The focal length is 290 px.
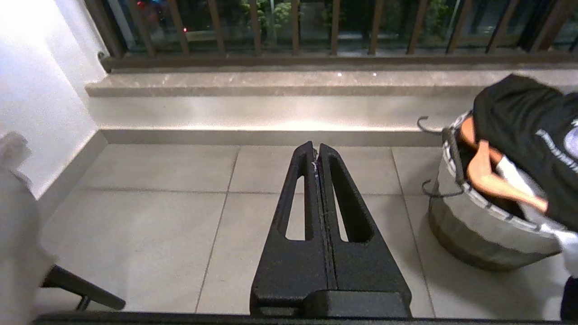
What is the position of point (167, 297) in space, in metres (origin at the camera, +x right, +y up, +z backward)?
(-0.324, -0.354, -0.777)

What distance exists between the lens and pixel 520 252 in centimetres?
60.2

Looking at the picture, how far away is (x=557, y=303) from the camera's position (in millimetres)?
716

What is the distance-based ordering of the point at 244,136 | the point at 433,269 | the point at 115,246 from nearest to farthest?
the point at 433,269
the point at 115,246
the point at 244,136

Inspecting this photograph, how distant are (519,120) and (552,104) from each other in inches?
3.67

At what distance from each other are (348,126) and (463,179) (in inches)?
21.43

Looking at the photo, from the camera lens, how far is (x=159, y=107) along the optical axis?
3.570ft

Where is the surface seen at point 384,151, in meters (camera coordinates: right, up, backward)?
(0.353, 0.045, -1.104)

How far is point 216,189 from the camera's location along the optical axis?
102.3 cm

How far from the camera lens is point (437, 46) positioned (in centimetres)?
96.7

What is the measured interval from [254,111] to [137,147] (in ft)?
1.68

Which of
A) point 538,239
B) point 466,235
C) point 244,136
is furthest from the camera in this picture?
point 244,136

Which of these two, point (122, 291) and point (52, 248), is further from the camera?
point (52, 248)

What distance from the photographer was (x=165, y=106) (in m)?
1.08

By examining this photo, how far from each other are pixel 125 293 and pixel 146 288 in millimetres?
56

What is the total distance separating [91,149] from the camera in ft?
3.74

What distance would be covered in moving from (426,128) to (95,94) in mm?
1177

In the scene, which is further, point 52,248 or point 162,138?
point 162,138

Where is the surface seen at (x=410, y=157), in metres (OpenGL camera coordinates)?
(0.438, 0.022, -1.075)

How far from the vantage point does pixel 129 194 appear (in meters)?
1.02

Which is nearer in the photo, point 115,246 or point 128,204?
point 115,246

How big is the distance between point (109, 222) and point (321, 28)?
0.93 meters

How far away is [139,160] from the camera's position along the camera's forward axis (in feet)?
3.74
